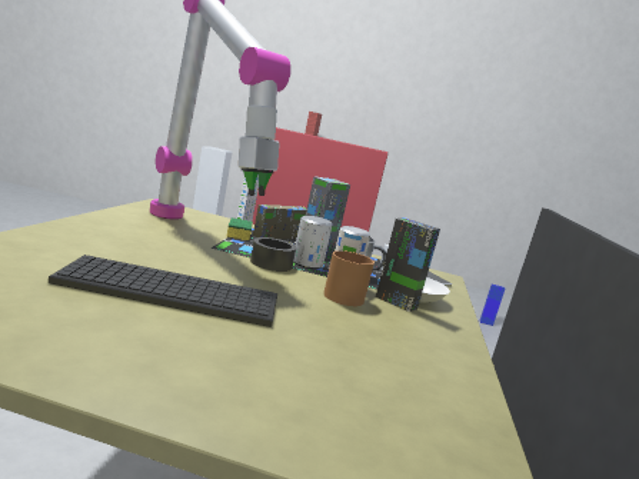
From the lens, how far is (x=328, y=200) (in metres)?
1.252

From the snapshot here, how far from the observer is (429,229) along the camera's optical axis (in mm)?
999

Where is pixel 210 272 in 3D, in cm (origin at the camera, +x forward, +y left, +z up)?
(100.6, 21.6, -6.5)

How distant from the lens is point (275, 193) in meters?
2.765

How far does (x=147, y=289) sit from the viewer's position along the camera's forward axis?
807 mm

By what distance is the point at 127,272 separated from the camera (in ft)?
2.825

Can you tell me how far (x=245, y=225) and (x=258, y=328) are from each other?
1.829 ft

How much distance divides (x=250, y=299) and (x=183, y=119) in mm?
633

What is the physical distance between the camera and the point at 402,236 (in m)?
1.033

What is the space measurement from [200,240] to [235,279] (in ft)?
0.838

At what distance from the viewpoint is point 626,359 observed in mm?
733

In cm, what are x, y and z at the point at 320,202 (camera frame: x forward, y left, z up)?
(126.3, -0.2, 9.1)

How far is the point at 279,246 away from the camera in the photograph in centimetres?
117.7

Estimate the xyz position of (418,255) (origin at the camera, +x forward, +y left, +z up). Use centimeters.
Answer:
(101.5, -19.3, -3.1)

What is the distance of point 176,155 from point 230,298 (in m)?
0.610

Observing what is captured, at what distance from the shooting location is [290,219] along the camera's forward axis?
4.573 ft

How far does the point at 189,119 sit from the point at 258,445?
3.210 feet
